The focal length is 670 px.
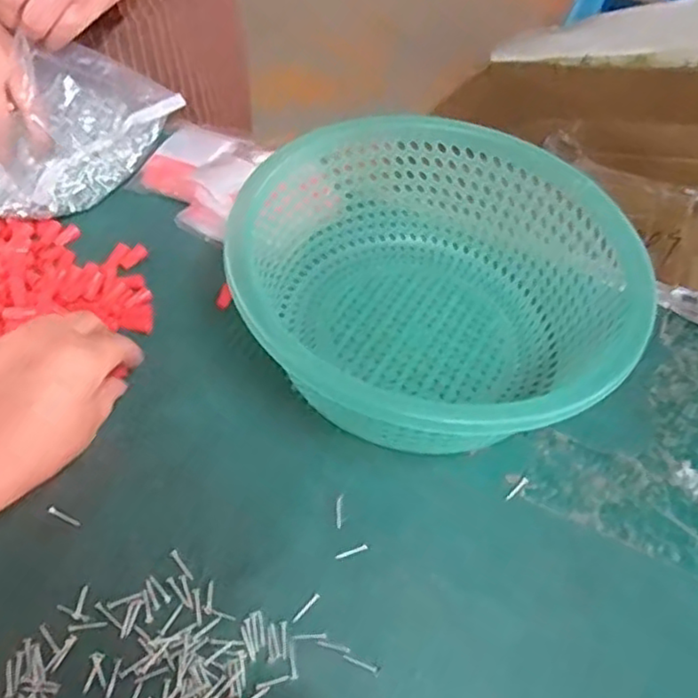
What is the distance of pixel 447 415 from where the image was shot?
1.553 feet

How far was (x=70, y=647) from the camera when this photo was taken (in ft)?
1.21

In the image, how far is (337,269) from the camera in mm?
555

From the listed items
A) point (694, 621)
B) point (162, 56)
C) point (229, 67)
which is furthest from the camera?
point (229, 67)

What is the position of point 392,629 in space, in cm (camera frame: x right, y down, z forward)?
(2.5, 16.2, 38.7)

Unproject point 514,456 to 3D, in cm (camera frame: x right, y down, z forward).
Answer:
(11.4, 7.4, 46.1)

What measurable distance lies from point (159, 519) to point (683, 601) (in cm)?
32.5

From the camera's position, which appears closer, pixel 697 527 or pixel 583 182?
pixel 697 527

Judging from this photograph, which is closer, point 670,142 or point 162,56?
point 162,56

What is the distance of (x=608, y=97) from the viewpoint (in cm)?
126.8

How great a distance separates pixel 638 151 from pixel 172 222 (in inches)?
41.71

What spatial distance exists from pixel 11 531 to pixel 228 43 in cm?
56.4

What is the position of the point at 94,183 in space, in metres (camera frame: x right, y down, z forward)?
(-0.216, -0.141, 0.569)

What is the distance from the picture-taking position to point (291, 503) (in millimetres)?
428

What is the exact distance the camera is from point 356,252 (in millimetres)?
568

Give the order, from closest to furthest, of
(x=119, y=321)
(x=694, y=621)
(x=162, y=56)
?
(x=694, y=621) → (x=119, y=321) → (x=162, y=56)

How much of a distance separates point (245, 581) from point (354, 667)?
0.08m

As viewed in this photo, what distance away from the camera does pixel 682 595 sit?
411 millimetres

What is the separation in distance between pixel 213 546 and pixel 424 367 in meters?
0.20

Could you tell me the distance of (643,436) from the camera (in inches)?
19.09

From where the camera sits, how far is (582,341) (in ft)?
1.61

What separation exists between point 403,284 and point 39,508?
314 mm

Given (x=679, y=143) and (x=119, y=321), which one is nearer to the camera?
(x=119, y=321)
